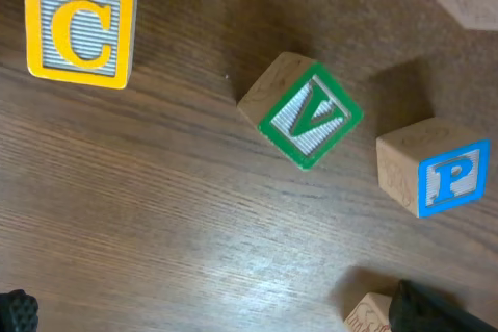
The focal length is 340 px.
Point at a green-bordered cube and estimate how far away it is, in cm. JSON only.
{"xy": [298, 105], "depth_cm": 11.9}
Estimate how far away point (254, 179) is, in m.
0.17
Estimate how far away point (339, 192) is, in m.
0.17
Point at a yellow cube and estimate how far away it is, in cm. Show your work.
Location: (79, 29)
Edge pixels: (27, 44), (132, 44)
Span in pixels = 132 - 27 = 105 px
Physical span ≈ 3.1 cm
Depth = focal length * physical span / span in pixels = 340 * 3.1 / 105 = 10.0 cm
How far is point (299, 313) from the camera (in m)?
0.21
